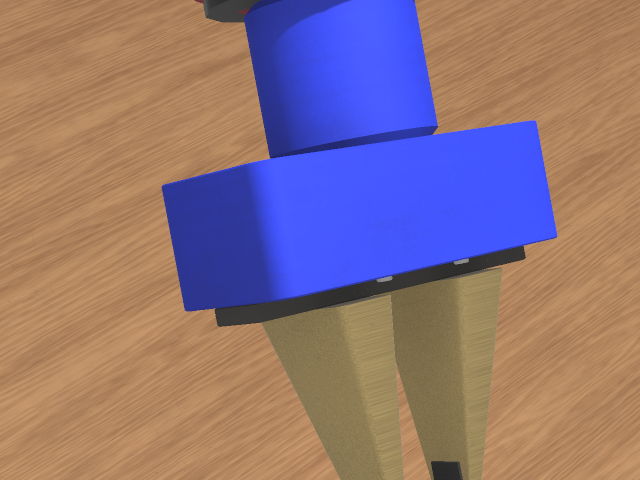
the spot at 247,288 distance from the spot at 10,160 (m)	1.40
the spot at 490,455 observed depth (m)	1.64
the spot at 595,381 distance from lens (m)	1.74
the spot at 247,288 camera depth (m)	0.41
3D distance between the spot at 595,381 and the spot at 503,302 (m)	0.15
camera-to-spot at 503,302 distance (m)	1.79
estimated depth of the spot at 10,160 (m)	1.76
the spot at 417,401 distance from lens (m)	0.48
